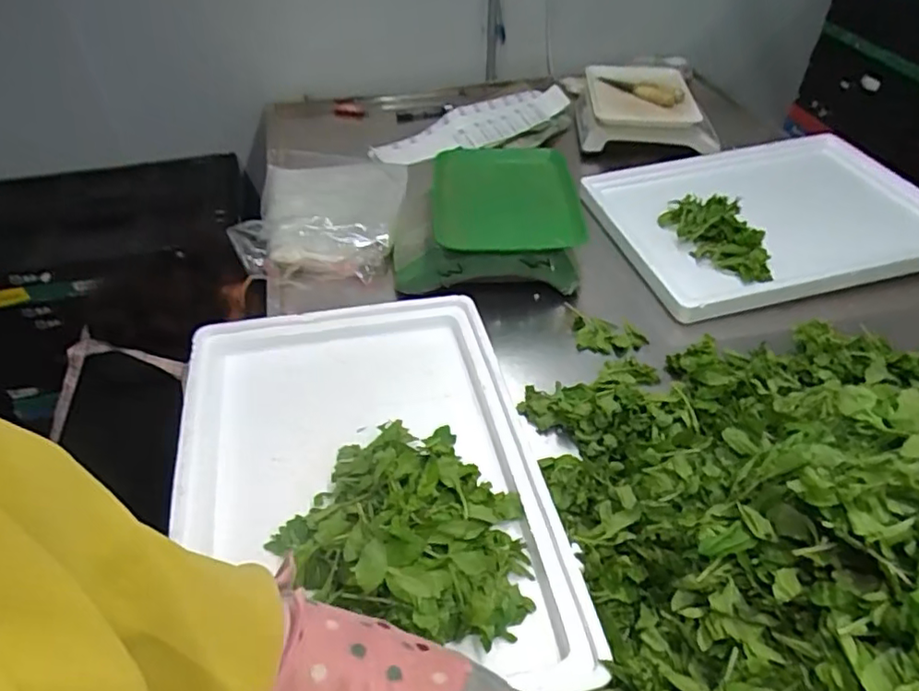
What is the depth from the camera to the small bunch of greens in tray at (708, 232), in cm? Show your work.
Edge pixels: (682, 197), (771, 280)
Physical size parallel to the image plane ~ 20.0 cm
Size in the image = sqrt((771 - 682)**2 + (280 - 197)**2) = 122 px
Focal length ~ 610 px
Distance = focal length * physical size / size in the image = 610 * 20.0 / 122 = 100.0 cm
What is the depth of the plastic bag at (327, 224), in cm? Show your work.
Edge pixels: (227, 231), (394, 229)
Physical size parallel to the image plane ~ 28.4 cm
Size in the image = sqrt((394 - 227)**2 + (231 - 229)**2) = 167 px
Distance = focal length * physical size / size in the image = 610 * 28.4 / 167 = 103.7 cm
